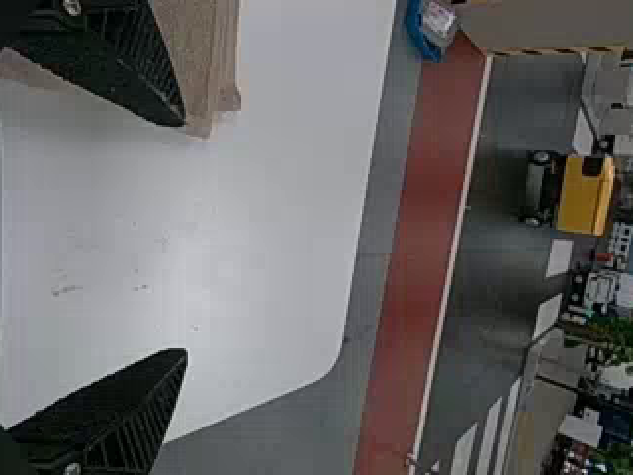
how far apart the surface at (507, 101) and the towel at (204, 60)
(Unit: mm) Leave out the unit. 3444
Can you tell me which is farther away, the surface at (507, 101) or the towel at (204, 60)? surface at (507, 101)
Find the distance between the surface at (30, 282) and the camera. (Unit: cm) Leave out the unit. 27.0
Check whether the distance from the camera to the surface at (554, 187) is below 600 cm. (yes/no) Yes
